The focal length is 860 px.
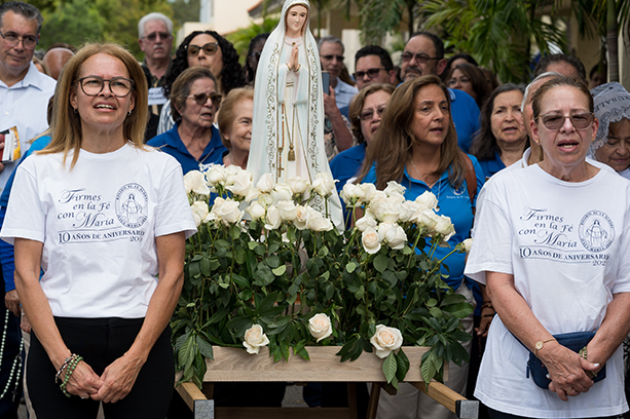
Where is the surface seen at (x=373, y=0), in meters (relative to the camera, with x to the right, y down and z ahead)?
(0.83, -2.97, 12.19)

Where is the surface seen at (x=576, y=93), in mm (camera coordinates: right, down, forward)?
(986, -437, 3259)

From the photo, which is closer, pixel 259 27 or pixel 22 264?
pixel 22 264

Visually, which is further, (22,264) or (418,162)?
(418,162)

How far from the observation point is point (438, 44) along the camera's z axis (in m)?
6.92

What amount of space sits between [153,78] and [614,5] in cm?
374

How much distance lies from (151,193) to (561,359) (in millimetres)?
1554

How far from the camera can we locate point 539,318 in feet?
10.3

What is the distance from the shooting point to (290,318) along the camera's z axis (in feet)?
11.3

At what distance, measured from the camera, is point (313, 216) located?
3.56m

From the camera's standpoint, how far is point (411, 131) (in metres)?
4.41

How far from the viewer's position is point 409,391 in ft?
14.1

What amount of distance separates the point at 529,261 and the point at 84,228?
1582mm

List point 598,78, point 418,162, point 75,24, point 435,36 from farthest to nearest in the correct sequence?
point 75,24
point 598,78
point 435,36
point 418,162

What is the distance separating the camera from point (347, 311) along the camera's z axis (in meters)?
3.62

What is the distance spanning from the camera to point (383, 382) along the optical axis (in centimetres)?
358

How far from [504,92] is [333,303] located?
2.14 meters

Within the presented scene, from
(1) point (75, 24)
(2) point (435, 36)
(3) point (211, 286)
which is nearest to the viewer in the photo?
(3) point (211, 286)

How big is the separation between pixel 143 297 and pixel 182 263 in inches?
7.7

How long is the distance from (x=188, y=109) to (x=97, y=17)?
168 ft

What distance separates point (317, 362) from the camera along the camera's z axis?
11.3 ft

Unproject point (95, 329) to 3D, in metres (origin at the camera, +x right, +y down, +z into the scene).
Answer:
(-0.75, 0.41, 2.91)
